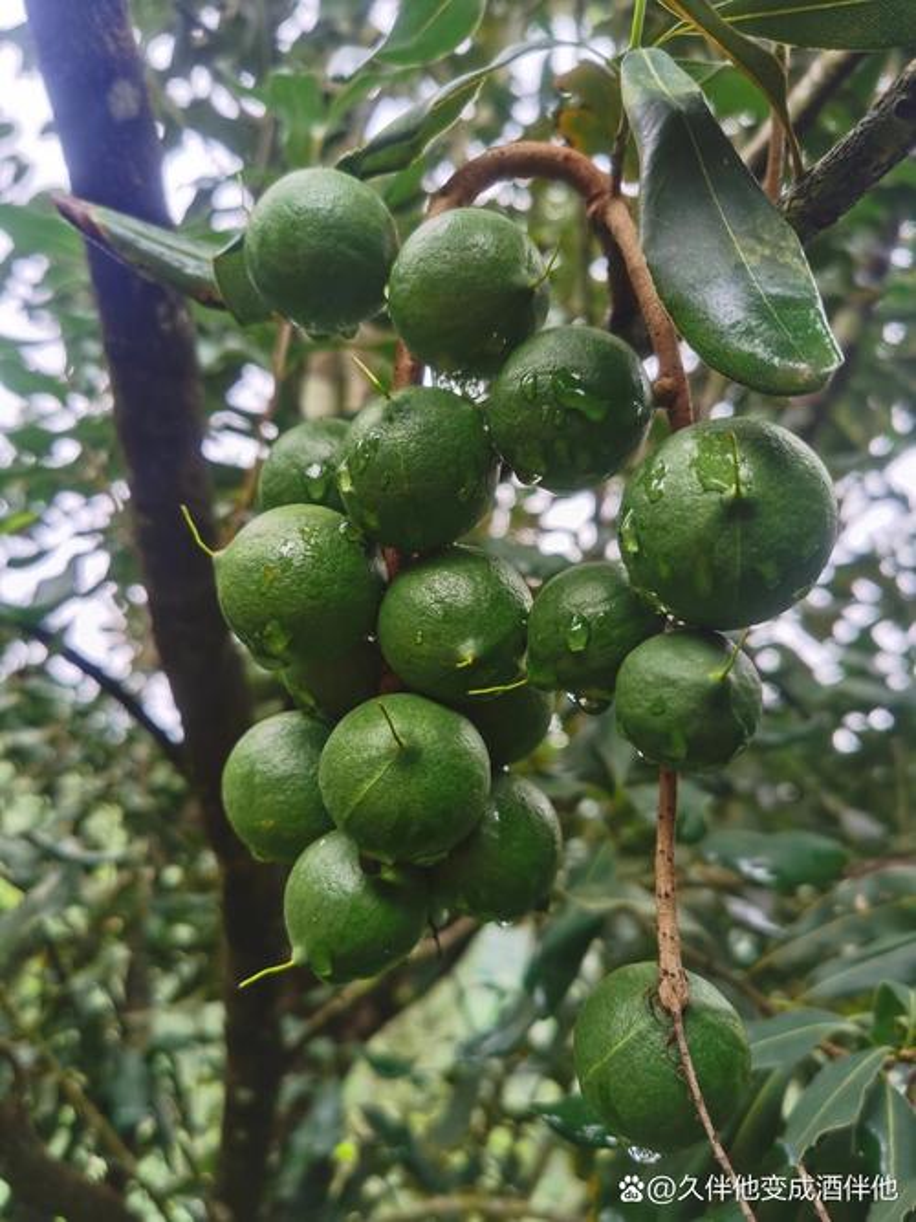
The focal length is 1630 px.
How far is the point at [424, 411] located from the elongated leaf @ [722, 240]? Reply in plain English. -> Roughly 6.5 cm.
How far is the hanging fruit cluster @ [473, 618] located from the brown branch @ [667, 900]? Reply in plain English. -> Roughly 6.4 cm.
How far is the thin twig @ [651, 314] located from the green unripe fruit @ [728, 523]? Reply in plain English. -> Roughly 4.6 cm.
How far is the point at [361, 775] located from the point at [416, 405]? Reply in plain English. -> Roughly 7.1 cm.
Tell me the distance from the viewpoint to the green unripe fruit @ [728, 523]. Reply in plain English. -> That's 27.9 cm.
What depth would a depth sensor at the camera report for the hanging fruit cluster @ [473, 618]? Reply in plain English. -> The depth is 30.4 cm.
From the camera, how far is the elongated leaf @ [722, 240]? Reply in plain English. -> 28.4 cm from the camera.
